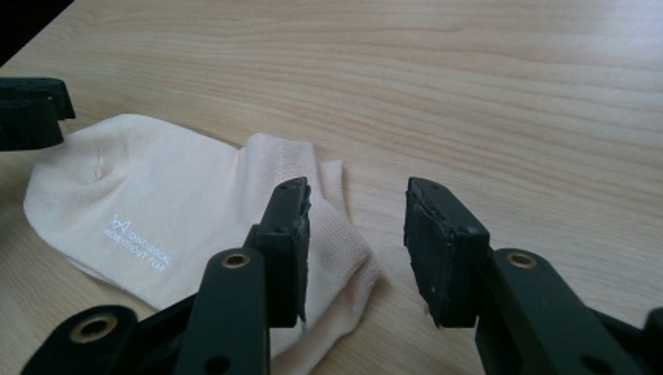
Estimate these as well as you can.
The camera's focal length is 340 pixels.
**Question:** Of the two, the surface at <275, 252> and the surface at <393, 67>, which is closest to the camera?
**Answer:** The surface at <275, 252> is closest.

**Question:** Of the two, the surface at <282, 166> and the surface at <349, 146>, which is closest to the camera?
**Answer:** The surface at <282, 166> is closest.

**Question:** Of the two, the surface at <440, 222> and the surface at <372, 307>, which is closest to the camera?
**Answer:** The surface at <440, 222> is closest.

**Question:** At what distance from the camera does the surface at <240, 221> appear? A rough figure will do.
**Answer:** Looks like 13 cm.

**Question:** What's the straight distance from the surface at <372, 307> over to the surface at <349, 146>? A rough figure will do.
**Answer:** It comes to 8 cm.

